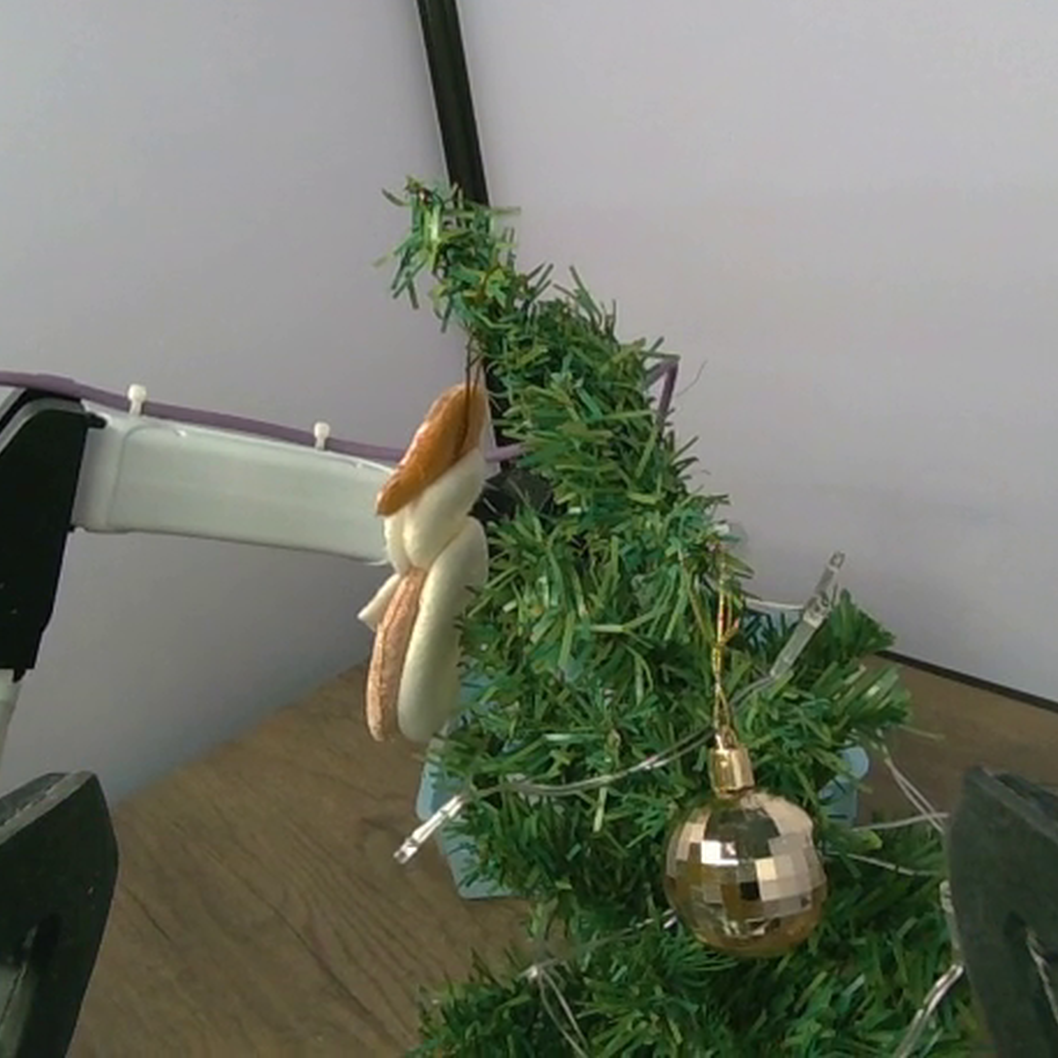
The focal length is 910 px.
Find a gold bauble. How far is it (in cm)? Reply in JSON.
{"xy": [744, 873], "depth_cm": 19.5}
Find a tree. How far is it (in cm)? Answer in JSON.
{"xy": [591, 630], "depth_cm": 23.7}
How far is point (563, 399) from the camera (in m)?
0.242
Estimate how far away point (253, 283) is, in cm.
86.3
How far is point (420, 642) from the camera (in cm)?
27.7
